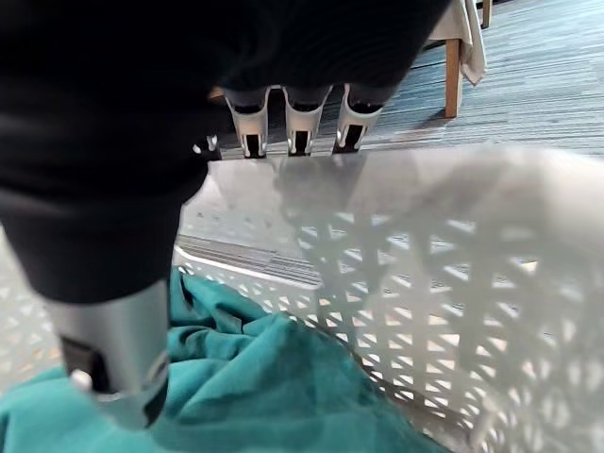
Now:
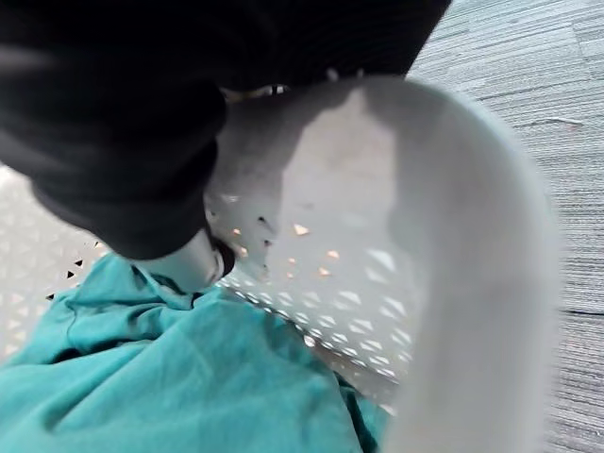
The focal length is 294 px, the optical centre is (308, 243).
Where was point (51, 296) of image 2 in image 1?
moved
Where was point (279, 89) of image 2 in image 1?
moved
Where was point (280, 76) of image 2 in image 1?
on the gripper
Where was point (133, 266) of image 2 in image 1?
moved
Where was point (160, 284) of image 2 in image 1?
on the gripper
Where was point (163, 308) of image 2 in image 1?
on the gripper
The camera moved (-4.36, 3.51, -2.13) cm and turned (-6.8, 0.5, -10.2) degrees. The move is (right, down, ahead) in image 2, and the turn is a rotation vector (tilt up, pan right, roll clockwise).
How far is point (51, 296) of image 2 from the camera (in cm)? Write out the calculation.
Match in image 1: it moved, so can't triangulate
Estimated depth ≈ 5.1 cm
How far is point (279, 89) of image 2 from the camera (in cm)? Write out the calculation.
Match in image 1: it moved, so can't triangulate
Estimated depth ≈ 6.3 cm
